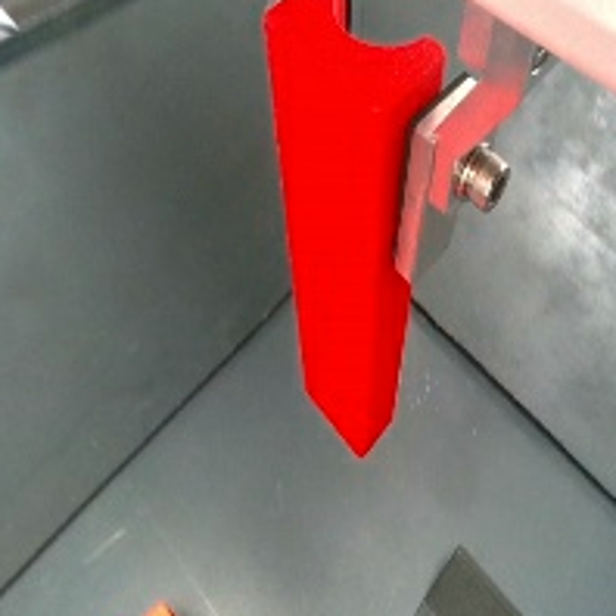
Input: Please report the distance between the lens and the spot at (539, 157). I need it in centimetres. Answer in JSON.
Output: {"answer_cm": 38.9}
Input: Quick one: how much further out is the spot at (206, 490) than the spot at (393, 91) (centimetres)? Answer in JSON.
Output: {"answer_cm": 25.7}
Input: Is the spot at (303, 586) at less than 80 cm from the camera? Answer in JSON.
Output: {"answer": true}
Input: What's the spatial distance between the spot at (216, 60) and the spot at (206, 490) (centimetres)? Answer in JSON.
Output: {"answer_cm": 24.8}
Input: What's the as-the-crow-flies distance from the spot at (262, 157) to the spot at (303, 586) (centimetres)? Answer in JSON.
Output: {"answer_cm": 25.4}
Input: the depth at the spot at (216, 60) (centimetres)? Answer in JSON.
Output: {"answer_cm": 38.2}
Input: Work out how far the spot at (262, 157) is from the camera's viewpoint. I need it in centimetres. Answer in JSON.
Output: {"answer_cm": 41.3}
